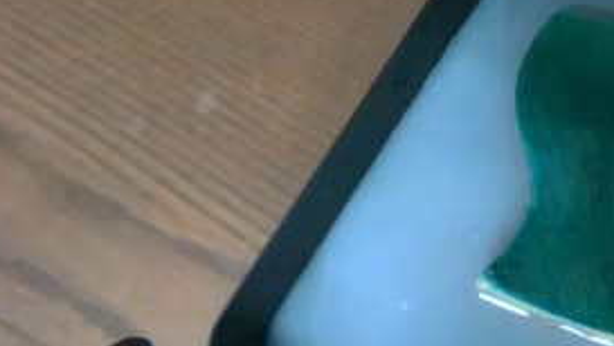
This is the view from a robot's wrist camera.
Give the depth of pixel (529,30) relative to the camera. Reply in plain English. That's 29.4 centimeters.
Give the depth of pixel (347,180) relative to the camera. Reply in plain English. That's 29.5 centimeters.
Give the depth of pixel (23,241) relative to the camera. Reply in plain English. That's 35.1 centimeters.
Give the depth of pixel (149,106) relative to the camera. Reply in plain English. That's 34.3 centimeters.
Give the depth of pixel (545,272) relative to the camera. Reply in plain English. That's 25.7 centimeters.
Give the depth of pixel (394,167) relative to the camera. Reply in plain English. That's 30.3 centimeters.
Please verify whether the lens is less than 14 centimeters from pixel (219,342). no
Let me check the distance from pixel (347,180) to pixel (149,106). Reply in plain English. Somewhere around 10.3 centimeters.
